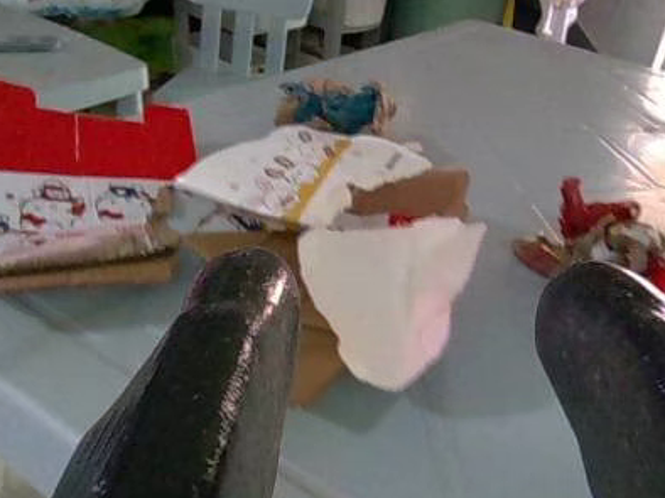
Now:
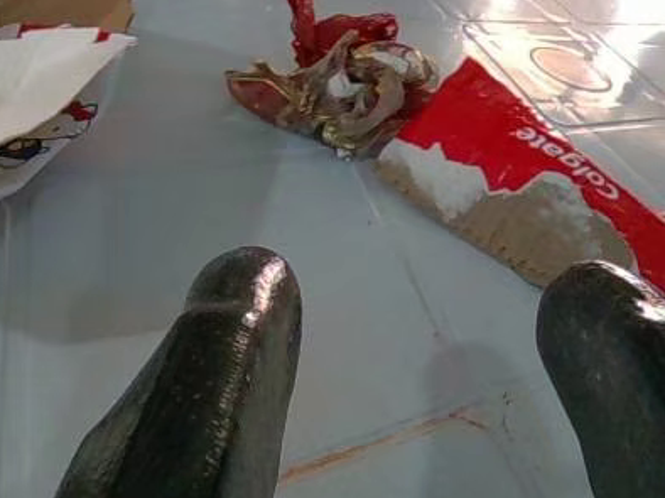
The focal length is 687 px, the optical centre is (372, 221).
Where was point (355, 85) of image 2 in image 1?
[611, 253]
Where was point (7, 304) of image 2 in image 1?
[417, 396]
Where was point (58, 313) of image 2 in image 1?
[447, 403]
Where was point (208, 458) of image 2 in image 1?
on the gripper
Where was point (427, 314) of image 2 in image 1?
out of view
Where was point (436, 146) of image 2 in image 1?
out of view
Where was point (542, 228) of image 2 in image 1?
out of view
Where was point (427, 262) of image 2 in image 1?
out of view
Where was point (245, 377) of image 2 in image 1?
on the gripper
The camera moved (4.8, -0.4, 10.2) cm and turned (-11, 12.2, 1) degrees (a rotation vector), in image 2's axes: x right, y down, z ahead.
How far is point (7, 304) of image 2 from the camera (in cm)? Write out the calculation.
In image 1: (417, 396)
Lens distortion: small
With the camera's turn undone = (417, 396) rotated by (11, -12.2, -1) degrees = (272, 261)
Shift in x = 272 − 7 = 265 px
Pixels from centre = 272 − 372 = -100 px
Depth = (focal length × move right − pixels from centre × move ahead) ÷ shift = (687 × 4.8 − (-100) × 10.2) ÷ 265 = (3297.6 − (-1020)) ÷ 265 = 4317.6 ÷ 265 = 16.3 cm
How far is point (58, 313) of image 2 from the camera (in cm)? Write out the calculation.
In image 1: (447, 403)
Lens distortion: small
With the camera's turn undone = (447, 403) rotated by (11, -12.2, -1) degrees = (302, 267)
Shift in x = 302 − 58 = 244 px
Pixels from centre = 302 − 372 = -70 px
Depth = (focal length × move right − pixels from centre × move ahead) ÷ shift = (687 × 4.8 − (-70) × 10.2) ÷ 244 = (3297.6 − (-714)) ÷ 244 = 4011.6 ÷ 244 = 16.4 cm
